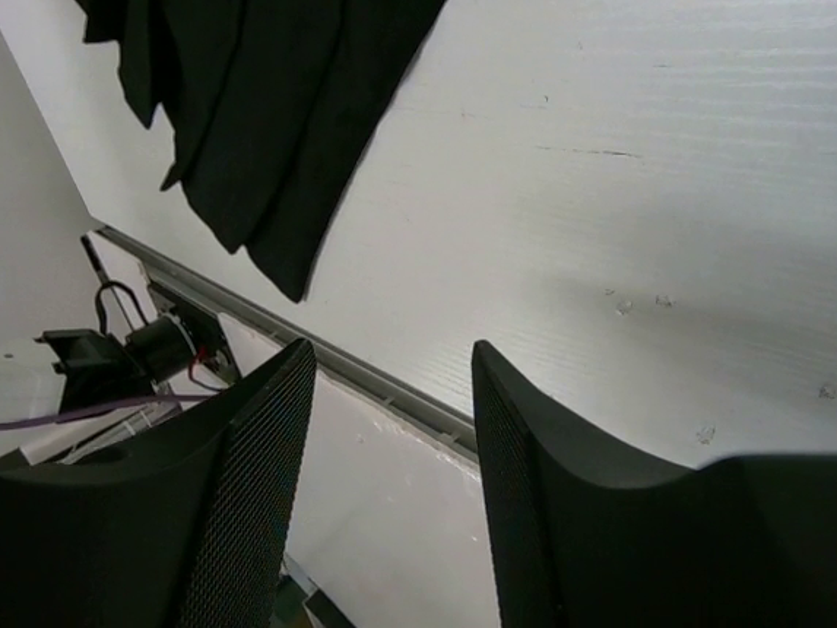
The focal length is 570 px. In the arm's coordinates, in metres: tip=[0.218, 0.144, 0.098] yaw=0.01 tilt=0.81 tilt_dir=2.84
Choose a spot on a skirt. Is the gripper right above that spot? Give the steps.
Skirt: at (256, 59)
Spot straight below the gripper: (578, 224)
Error right in the image ≈ -0.177 m
Error up in the image ≈ 0.022 m
Image right, in the arm's axes = (cos(yaw), sin(yaw)) = (cos(0.01), sin(0.01)) = (1.000, 0.010)
Image up, in the arm's axes = (-sin(yaw), cos(yaw)) = (-0.010, 1.000)
Move = error right × image right + error up × image up = -0.177 × (1.000, 0.010) + 0.022 × (-0.010, 1.000) = (-0.177, 0.020) m
New position = tip + move = (0.218, 0.144) + (-0.177, 0.020) = (0.041, 0.164) m
Length of the move = √((-0.177)² + 0.020²) = 0.178 m
Lined up (within 0.02 m)? 0.178 ≥ 0.02, so no
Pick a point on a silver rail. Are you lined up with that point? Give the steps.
Silver rail: at (241, 310)
Spot straight below the gripper: (578, 224)
Error right in the image ≈ -0.295 m
Error up in the image ≈ -0.219 m
Image right, in the arm's axes = (cos(yaw), sin(yaw)) = (cos(0.01), sin(0.01)) = (1.000, 0.010)
Image up, in the arm's axes = (-sin(yaw), cos(yaw)) = (-0.010, 1.000)
Move = error right × image right + error up × image up = -0.295 × (1.000, 0.010) + (-0.219) × (-0.010, 1.000) = (-0.293, -0.222) m
New position = tip + move = (0.218, 0.144) + (-0.293, -0.222) = (-0.075, -0.078) m
Length of the move = √((-0.293)² + (-0.222)²) = 0.368 m
Lined up (within 0.02 m)? 0.368 ≥ 0.02, so no
